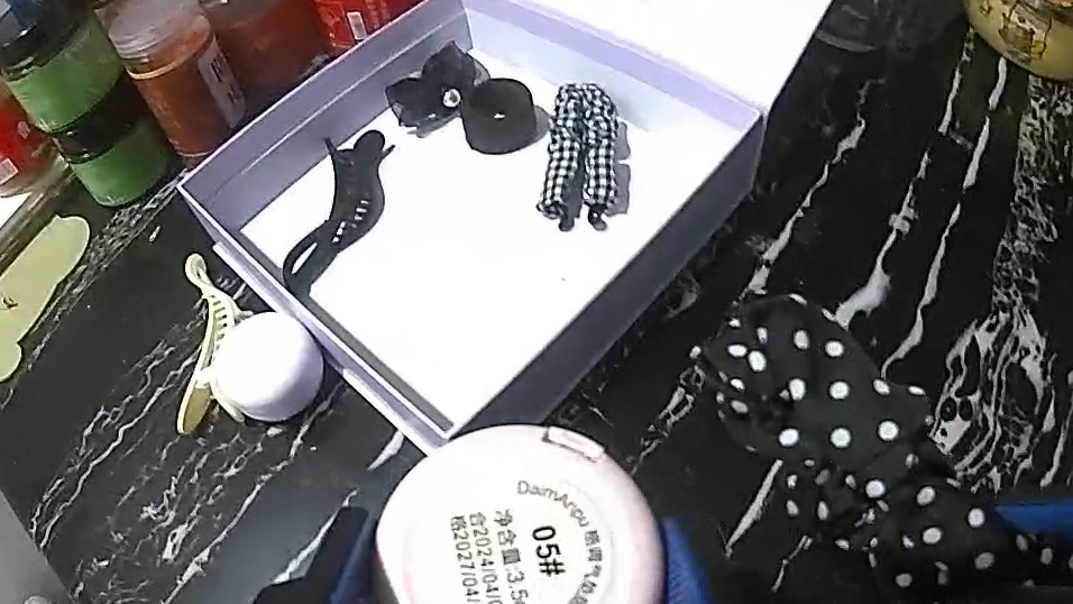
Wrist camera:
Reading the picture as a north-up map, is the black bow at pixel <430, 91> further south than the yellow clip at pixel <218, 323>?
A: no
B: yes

A: no

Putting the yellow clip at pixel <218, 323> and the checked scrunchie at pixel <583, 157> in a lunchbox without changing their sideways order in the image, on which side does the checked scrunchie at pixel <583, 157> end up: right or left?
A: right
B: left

A: right

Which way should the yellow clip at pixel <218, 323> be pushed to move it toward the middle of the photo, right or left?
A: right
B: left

A: right

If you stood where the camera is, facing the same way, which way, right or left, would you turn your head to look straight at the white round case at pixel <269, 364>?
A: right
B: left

B: left

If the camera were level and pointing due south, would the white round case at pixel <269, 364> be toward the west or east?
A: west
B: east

B: east

